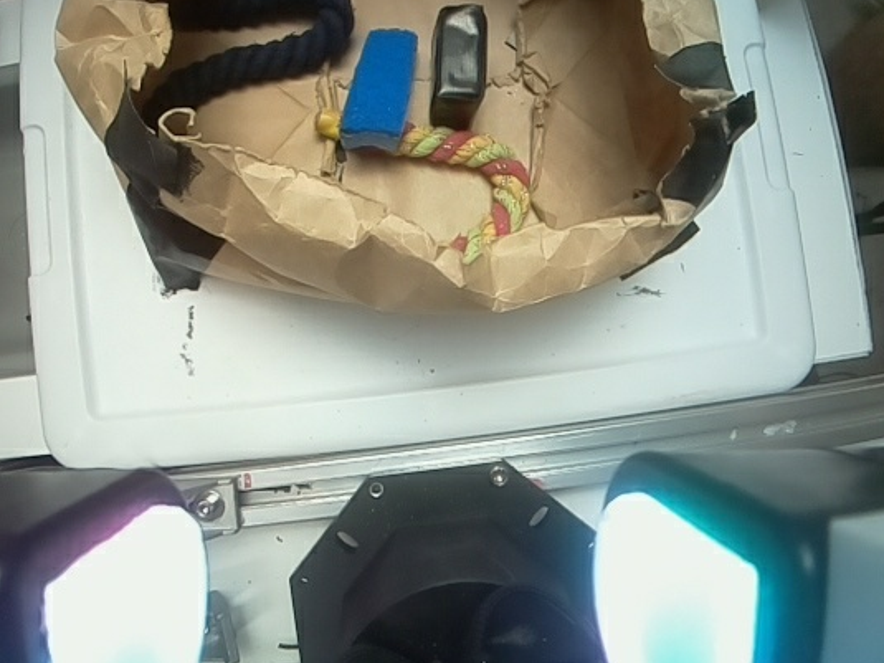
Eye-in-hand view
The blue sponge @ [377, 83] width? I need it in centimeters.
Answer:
2.8
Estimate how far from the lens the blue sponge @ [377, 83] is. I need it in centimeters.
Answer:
25.7
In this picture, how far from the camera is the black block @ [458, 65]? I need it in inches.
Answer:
9.9
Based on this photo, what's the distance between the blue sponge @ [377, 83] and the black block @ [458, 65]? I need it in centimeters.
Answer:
3.9
